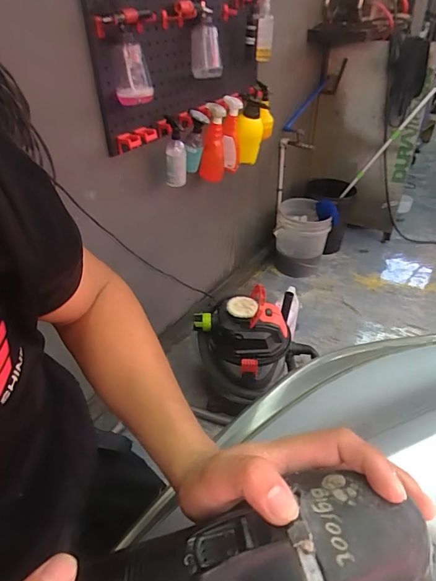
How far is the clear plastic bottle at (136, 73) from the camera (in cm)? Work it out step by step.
Edges: (133, 42), (135, 105)
True span ≈ 18.2 cm
Span in pixels = √((135 − 133)² + (105 − 42)²) = 63 px
Focal length ≈ 400 px
Distance = focal length × true span ÷ span in pixels = 400 × 18.2 ÷ 63 = 115.6 cm
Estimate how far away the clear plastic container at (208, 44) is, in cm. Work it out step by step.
Edges: (202, 19), (208, 79)
True span ≈ 21.2 cm
Span in pixels = √((208 − 202)² + (79 − 19)²) = 60 px
Distance = focal length × true span ÷ span in pixels = 400 × 21.2 ÷ 60 = 141.3 cm
